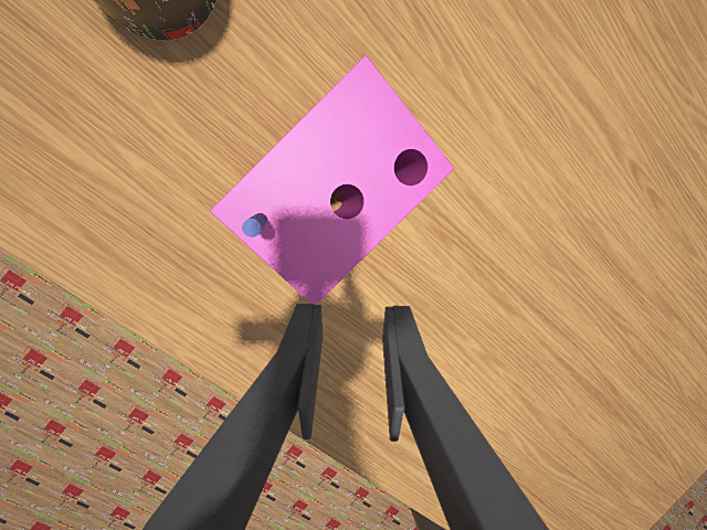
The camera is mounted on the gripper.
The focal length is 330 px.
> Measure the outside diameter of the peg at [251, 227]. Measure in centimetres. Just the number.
0.7
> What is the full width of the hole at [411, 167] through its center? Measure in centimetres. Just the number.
1.9
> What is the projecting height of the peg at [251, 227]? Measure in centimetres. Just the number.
4.0
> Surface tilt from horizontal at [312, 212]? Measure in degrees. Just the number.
0
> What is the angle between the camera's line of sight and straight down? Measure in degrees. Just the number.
16
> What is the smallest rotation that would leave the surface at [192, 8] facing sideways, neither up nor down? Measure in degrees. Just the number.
0
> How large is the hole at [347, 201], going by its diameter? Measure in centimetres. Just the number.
1.8
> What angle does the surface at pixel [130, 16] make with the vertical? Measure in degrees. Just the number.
0
